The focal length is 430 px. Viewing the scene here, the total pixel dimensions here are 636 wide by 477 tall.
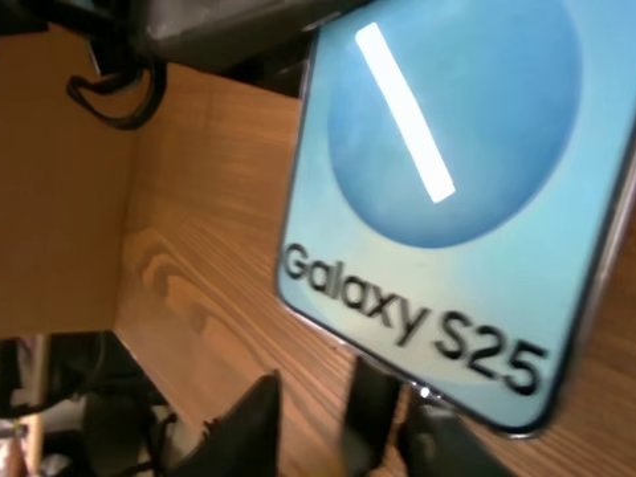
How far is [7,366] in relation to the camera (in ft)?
5.10

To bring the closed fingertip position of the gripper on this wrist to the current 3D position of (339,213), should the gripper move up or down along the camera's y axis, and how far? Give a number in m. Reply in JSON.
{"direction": "up", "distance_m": 0.040}

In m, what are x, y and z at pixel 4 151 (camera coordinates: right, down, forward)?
(-0.473, -0.132, 0.675)

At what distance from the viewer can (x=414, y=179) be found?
78 millimetres

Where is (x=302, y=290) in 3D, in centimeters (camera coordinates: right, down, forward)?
(-0.3, 1.2, 10.1)

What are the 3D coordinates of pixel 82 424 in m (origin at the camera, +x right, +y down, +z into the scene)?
(-1.206, 0.959, 2.275)

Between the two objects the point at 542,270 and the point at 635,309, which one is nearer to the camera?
the point at 542,270

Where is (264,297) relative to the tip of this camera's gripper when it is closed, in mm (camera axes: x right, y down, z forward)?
(-64, 30, 385)

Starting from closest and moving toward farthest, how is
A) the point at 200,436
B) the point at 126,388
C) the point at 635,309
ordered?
1. the point at 635,309
2. the point at 200,436
3. the point at 126,388

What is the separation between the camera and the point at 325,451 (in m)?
0.41

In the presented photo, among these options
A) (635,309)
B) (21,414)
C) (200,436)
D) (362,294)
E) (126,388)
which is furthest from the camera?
(126,388)

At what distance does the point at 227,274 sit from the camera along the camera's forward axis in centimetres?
54.0

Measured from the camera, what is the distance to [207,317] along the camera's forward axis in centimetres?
57.7

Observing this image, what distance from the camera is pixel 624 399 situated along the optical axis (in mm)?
227

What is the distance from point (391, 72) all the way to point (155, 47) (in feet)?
0.20

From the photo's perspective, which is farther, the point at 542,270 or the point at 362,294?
the point at 362,294

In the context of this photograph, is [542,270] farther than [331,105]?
No

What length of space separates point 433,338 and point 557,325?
21 mm

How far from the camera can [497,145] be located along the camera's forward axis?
68mm

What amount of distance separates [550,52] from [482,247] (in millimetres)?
31

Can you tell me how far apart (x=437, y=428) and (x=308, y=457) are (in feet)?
1.30

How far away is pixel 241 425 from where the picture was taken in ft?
0.23

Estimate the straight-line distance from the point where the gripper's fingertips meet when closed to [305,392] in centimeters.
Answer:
35.4

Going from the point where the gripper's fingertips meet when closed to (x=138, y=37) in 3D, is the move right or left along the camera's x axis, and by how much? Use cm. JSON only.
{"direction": "left", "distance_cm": 5.0}

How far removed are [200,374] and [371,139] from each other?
1.859 ft

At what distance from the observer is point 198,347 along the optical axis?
59.5 centimetres

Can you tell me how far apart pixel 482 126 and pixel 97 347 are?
6.464 ft
